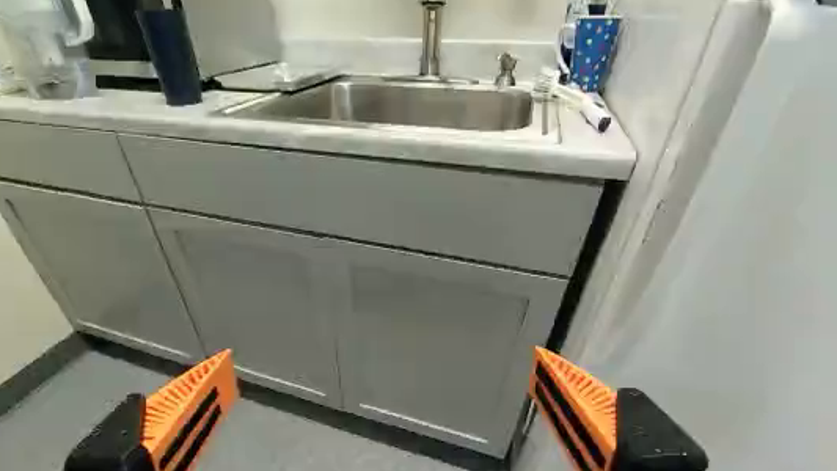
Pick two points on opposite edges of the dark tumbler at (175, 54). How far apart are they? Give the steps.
Physical span ≈ 8.0 cm
Edges: (151, 62), (191, 50)
Span in pixels = √((191 - 151)² + (62 - 50)²) = 42 px
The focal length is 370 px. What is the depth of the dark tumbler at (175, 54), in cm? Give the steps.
Depth = focal length × physical span / span in pixels = 370 × 8.0 / 42 = 70.5 cm
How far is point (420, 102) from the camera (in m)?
0.93
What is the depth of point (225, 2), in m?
0.90
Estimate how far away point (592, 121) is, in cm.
58.1
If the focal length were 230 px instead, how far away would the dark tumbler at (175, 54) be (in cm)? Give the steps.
Depth = focal length × physical span / span in pixels = 230 × 8.0 / 42 = 43.8 cm
